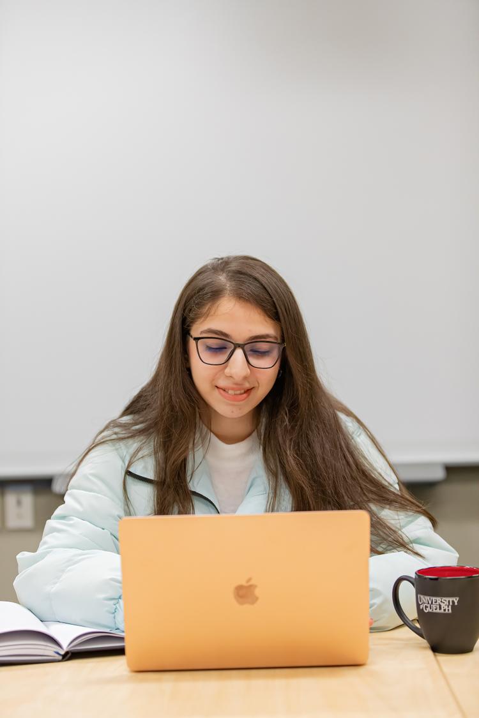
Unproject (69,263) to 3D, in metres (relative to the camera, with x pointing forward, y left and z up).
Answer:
(2.42, 0.53, 0.30)

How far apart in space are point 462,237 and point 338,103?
57 cm

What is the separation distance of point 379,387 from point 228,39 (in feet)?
3.87

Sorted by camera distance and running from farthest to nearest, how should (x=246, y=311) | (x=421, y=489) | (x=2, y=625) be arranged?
(x=421, y=489) > (x=246, y=311) > (x=2, y=625)

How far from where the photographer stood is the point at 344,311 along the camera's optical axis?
239 centimetres

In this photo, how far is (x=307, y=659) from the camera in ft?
3.07

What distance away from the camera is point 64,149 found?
7.97ft

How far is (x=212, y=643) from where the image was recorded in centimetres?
93

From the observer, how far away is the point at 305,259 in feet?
7.88

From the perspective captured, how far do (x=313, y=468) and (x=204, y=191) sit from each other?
111cm

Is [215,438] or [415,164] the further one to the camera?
[415,164]

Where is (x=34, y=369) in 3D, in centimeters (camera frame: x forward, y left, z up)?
(241, 64, -3)

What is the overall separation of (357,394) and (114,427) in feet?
3.04

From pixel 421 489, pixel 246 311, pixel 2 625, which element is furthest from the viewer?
pixel 421 489

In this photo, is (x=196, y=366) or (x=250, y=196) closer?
(x=196, y=366)

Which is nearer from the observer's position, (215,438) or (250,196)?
(215,438)

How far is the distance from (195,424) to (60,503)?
907 mm

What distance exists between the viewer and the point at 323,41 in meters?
2.39

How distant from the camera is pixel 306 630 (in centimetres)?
92

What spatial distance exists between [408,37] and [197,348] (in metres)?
1.40

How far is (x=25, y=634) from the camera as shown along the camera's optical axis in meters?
1.08

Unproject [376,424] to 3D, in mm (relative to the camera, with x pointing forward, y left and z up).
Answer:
(2383, -422, -201)

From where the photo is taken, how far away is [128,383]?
241 cm
